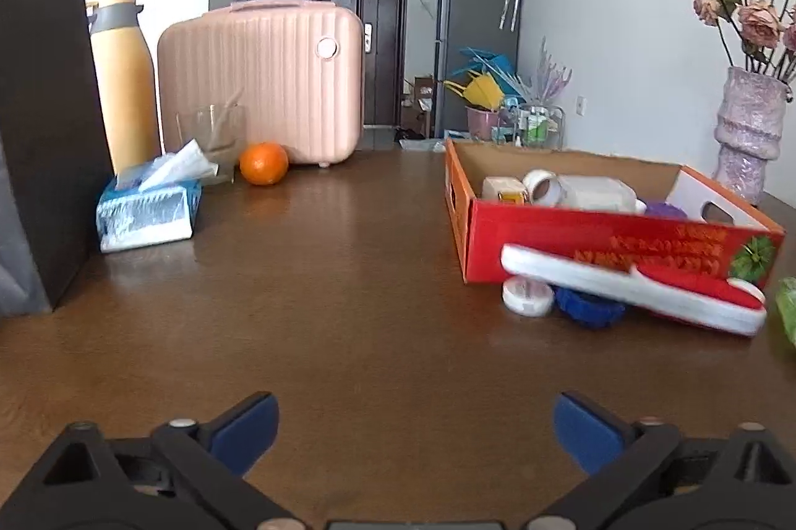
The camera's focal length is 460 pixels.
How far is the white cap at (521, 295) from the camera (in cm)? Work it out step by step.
Physical span ≈ 3.9 cm
Opposite edges: (502, 290), (552, 305)
Span in the image = √((552 − 502)² + (305 − 290)²) = 52 px
Distance from the camera = focal length × physical span / span in the image = 460 × 3.9 / 52 = 34.5 cm
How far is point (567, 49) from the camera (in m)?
1.996
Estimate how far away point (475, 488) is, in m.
0.199
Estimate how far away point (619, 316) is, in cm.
31.4
